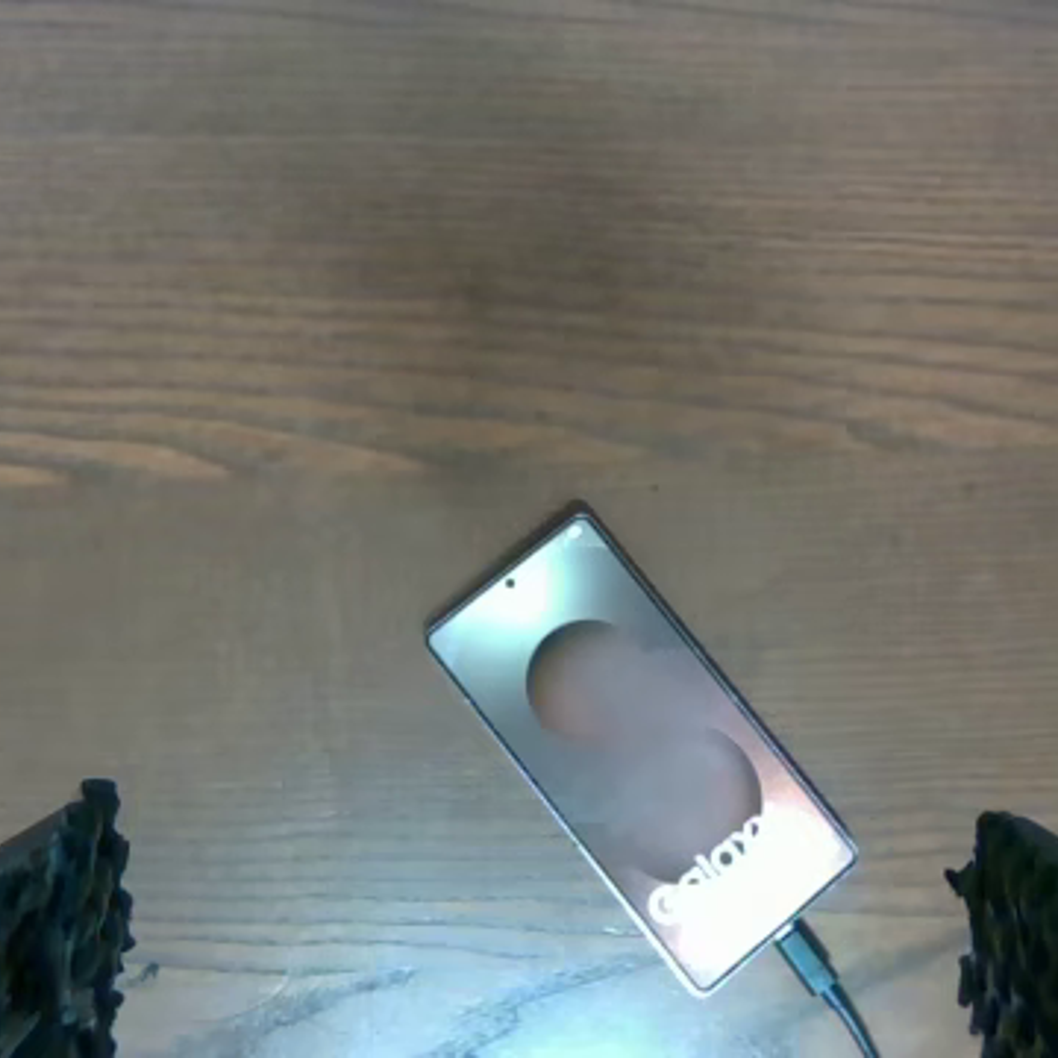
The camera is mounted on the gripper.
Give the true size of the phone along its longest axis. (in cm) Somewhere around 16.5 cm.
